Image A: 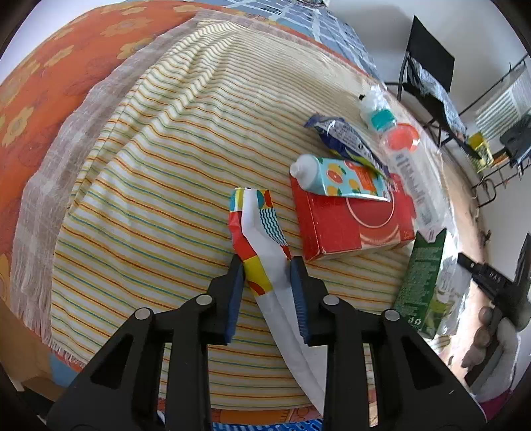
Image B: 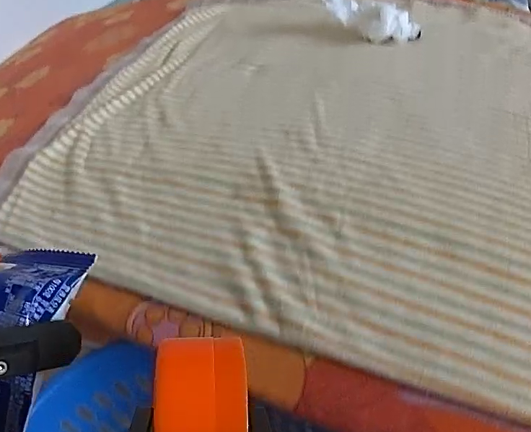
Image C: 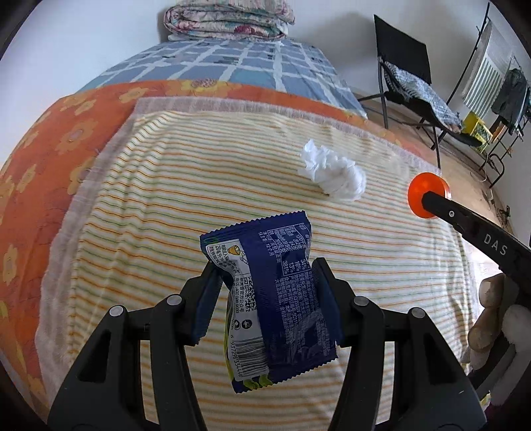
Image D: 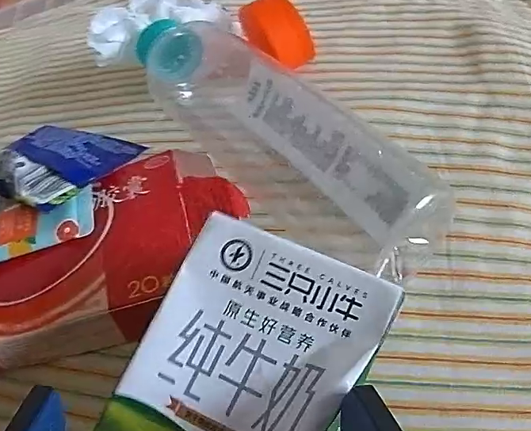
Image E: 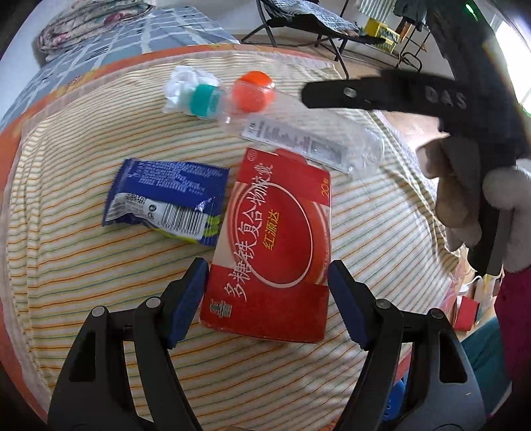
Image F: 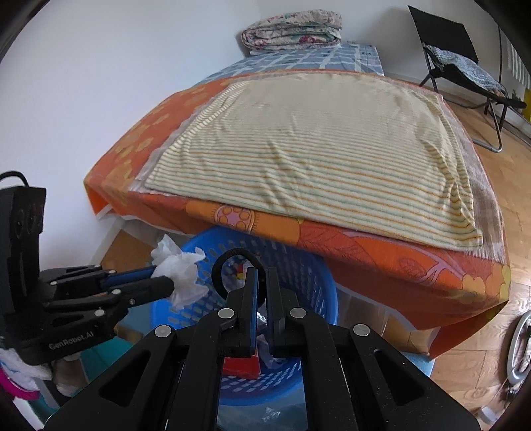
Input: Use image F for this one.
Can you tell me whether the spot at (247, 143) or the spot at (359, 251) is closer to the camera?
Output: The spot at (359, 251).
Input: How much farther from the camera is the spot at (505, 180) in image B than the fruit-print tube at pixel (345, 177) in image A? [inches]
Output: 4.8in.
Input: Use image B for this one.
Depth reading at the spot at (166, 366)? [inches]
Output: Approx. 4.1in.
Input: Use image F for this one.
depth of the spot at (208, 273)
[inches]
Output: Approx. 13.7in.
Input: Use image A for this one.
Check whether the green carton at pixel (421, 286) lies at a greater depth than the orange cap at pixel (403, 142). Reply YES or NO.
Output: NO.
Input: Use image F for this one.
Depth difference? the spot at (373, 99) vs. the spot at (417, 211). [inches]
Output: Approx. 5.6in.
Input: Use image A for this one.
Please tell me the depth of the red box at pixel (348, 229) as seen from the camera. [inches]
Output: Approx. 5.3in.
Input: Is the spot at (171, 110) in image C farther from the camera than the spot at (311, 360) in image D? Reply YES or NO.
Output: YES.
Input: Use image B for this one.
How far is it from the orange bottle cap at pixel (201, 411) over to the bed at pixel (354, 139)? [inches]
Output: Approx. 9.6in.
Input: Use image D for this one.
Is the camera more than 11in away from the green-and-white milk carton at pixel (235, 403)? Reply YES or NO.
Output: NO.
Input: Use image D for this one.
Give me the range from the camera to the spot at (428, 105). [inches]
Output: Approx. 9.5in.
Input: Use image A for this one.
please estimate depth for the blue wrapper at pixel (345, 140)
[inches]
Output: Approx. 6.3in.
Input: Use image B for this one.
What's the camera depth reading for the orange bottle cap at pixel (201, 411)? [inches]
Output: Approx. 3.8in.
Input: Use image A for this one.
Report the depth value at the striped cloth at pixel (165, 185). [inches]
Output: Approx. 4.8in.
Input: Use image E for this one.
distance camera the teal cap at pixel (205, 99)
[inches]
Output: Approx. 6.2in.
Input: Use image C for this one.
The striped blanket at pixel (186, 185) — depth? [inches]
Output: Approx. 7.7in.
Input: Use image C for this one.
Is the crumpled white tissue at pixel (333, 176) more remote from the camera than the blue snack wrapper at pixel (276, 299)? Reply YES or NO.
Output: YES.
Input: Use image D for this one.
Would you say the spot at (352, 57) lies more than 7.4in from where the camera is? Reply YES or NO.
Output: YES.
